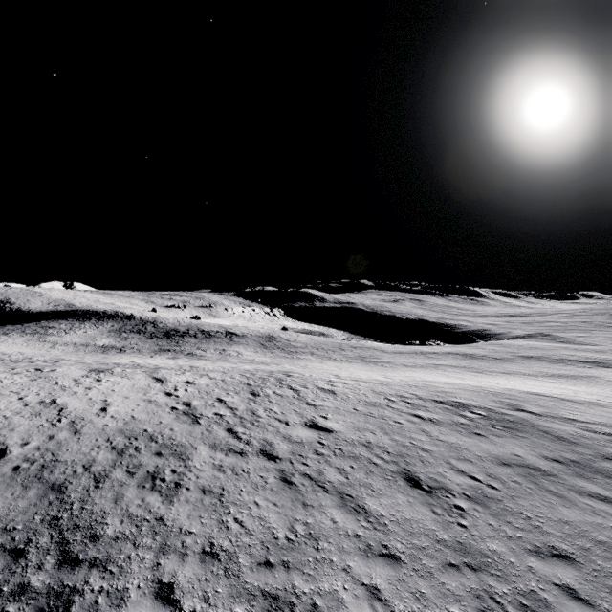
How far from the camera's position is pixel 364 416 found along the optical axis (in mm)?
15117

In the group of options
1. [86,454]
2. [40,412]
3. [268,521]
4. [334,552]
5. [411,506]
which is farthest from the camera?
[40,412]

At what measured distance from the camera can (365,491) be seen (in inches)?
364

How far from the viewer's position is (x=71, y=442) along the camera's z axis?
11.0m

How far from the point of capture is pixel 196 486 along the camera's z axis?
912 cm

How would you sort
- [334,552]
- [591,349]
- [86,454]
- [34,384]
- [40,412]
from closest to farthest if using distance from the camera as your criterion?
[334,552], [86,454], [40,412], [34,384], [591,349]

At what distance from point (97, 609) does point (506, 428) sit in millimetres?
15864

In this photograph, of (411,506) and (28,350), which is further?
(28,350)

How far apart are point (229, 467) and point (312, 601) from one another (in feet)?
16.3

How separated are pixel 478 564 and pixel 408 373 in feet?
89.3

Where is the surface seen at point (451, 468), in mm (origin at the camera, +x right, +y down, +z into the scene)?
(5112, 5682, 10727)

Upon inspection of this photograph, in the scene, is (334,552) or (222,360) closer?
(334,552)

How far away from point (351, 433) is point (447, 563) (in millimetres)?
6213

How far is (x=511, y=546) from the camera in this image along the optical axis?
294 inches

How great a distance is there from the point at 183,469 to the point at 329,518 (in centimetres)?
494

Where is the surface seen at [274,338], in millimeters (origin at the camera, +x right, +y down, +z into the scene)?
(-6665, 7075, 65625)

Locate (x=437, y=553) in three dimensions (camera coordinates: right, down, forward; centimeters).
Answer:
(309, 581, 719)

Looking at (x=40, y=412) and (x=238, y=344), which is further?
(x=238, y=344)

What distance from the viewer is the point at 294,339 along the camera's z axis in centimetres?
6656

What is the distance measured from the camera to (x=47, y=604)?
18.6 feet

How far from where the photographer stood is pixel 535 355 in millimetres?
54625

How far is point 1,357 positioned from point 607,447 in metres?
55.5

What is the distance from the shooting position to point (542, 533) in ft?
26.0
